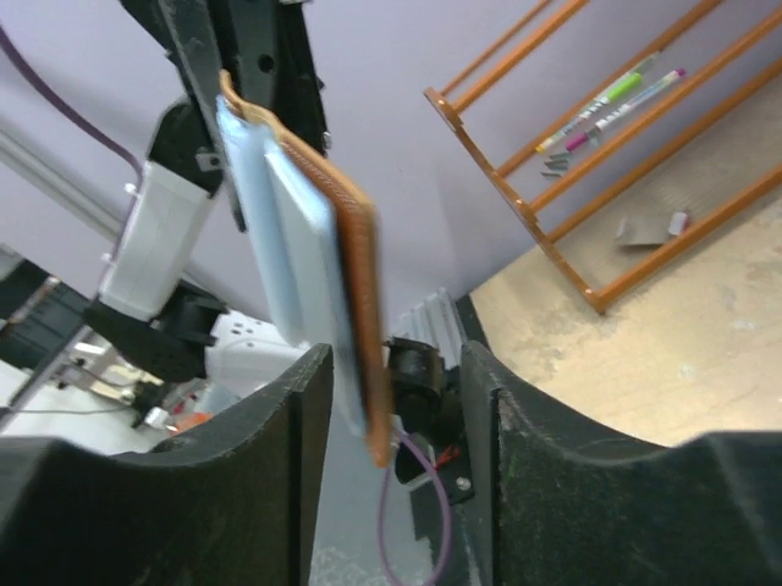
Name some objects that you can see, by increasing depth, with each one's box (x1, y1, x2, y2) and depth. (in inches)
purple marker: [566, 68, 685, 153], 20.2 in
wooden rack: [424, 0, 782, 314], 20.4 in
green highlighter: [600, 72, 643, 105], 22.3 in

